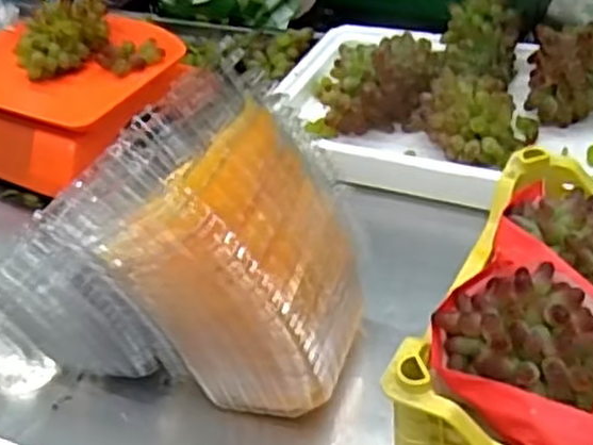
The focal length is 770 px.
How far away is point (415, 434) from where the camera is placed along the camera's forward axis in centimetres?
54.4

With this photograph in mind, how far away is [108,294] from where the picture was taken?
0.62m

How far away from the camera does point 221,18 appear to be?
48.30 inches

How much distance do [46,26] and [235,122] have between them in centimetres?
44.1

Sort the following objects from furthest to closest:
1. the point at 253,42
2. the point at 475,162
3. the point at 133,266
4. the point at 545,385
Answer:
the point at 253,42, the point at 475,162, the point at 133,266, the point at 545,385

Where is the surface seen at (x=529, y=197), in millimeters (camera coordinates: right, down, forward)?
(206, -22, 682)

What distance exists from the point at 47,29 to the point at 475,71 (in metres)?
0.51

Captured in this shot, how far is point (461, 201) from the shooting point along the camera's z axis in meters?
0.86

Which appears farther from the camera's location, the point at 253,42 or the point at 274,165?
the point at 253,42

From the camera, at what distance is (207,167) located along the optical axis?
0.54m

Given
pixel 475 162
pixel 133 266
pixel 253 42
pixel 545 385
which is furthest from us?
pixel 253 42

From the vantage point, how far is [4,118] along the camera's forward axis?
94.2 cm

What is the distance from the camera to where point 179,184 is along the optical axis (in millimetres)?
527

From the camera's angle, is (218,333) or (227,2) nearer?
(218,333)

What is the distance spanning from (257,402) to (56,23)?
21.15 inches

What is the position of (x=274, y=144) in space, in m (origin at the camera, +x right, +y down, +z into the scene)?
(-0.018, -0.063, 0.618)

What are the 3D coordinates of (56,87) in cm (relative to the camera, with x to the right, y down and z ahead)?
(-28.9, -16.2, 93.1)

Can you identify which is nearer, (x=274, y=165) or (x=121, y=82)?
(x=274, y=165)

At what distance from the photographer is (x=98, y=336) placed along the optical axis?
0.66 m

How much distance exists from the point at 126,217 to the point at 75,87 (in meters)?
0.44

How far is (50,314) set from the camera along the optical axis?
649 mm

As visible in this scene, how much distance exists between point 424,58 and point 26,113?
480 mm

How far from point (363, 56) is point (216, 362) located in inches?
17.93
